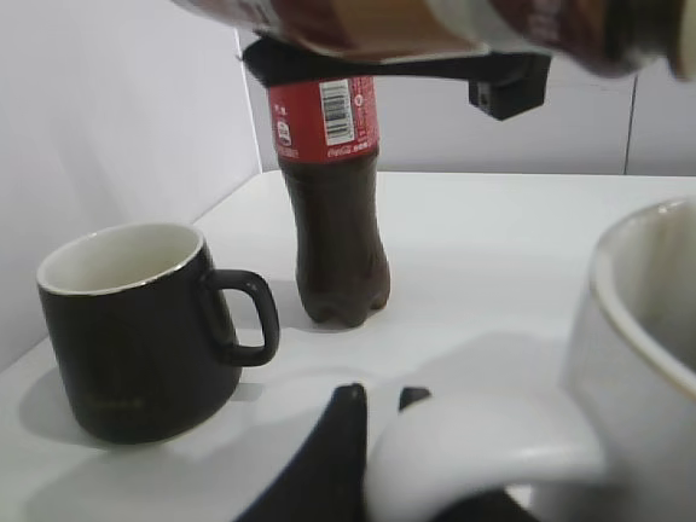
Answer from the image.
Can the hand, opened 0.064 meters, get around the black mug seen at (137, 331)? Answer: no
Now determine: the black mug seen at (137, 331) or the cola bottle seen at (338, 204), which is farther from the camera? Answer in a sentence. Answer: Of the two, the black mug seen at (137, 331) and the cola bottle seen at (338, 204), the farther is the cola bottle.
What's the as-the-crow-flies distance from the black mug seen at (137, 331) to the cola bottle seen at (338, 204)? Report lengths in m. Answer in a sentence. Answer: The cola bottle seen at (338, 204) lies at a distance from the black mug seen at (137, 331) of about 0.129 meters.
